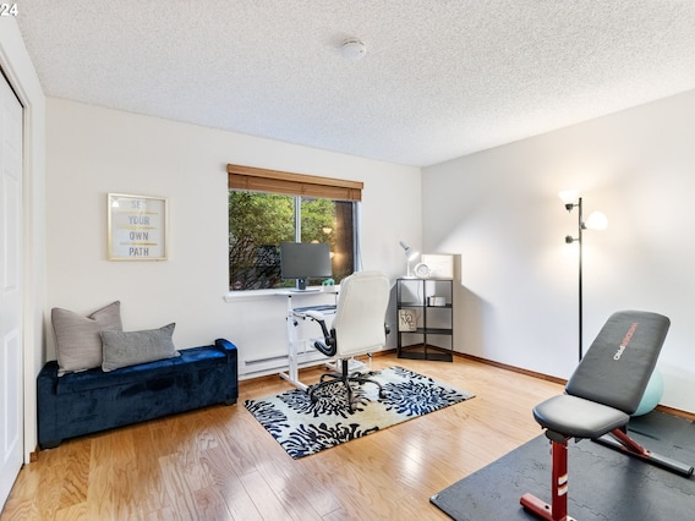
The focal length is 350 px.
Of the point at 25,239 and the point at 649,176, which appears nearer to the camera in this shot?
the point at 25,239

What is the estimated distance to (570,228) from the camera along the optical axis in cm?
332

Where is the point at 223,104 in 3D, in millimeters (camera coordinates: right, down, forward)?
(-993, -1252, 2829)

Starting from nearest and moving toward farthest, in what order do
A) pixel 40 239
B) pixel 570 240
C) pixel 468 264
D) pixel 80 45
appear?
1. pixel 80 45
2. pixel 40 239
3. pixel 570 240
4. pixel 468 264

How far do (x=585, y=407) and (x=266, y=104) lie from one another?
2934 mm

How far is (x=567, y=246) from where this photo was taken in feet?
11.0

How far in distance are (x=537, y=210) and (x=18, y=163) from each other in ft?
13.6

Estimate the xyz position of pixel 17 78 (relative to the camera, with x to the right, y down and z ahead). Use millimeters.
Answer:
(-1753, -967, 1898)

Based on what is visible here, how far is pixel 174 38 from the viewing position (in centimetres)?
198

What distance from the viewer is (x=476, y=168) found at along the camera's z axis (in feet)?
13.7

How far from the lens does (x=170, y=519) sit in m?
1.71

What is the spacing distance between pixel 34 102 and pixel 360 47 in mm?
2111

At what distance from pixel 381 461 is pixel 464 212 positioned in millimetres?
3076

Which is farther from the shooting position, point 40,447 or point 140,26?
point 40,447

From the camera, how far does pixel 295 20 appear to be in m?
1.82

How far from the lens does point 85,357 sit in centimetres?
255

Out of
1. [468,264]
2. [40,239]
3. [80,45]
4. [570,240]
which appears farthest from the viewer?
[468,264]

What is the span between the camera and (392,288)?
4677mm

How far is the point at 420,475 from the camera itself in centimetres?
204

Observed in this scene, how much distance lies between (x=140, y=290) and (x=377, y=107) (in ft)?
8.30

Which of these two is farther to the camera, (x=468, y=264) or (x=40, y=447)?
(x=468, y=264)

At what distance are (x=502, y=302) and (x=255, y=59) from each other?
3.36 m

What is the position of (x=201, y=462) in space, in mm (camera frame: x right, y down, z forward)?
(-896, 1244, 2172)
